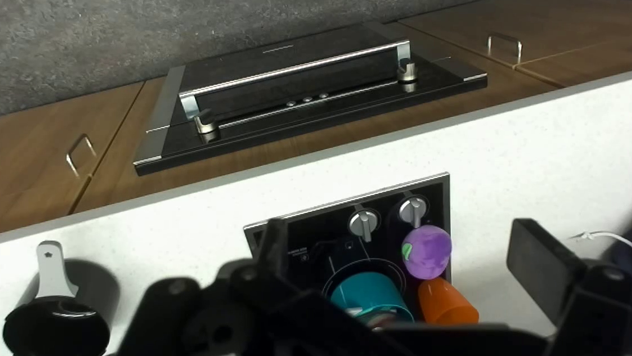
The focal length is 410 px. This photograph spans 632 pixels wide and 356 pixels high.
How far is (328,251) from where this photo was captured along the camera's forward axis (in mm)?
609

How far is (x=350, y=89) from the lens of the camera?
0.755 metres

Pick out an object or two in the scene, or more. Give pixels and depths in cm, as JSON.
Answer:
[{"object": "pot", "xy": [367, 291], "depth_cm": 59.1}, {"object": "orange cup", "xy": [447, 302], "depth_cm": 60.7}, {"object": "purple ball-like toy", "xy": [427, 252], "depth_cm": 56.6}]

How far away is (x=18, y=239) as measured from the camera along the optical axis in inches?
20.09

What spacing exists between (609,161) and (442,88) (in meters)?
0.274

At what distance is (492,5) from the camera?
3.796 ft

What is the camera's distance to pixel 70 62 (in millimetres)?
1235

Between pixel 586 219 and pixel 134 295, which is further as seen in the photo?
pixel 586 219

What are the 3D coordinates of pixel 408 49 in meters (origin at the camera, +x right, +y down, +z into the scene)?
(0.173, -0.239, 0.768)

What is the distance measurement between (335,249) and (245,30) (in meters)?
0.881

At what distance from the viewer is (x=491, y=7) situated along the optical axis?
45.02 inches

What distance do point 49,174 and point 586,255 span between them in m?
0.965

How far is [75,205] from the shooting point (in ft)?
2.002

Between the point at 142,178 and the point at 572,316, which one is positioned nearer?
the point at 572,316

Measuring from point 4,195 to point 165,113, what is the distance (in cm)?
30.5

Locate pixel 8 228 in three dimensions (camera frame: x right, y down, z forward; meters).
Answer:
(-0.432, 0.072, 0.579)

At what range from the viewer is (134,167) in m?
0.651

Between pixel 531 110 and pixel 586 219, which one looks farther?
pixel 586 219
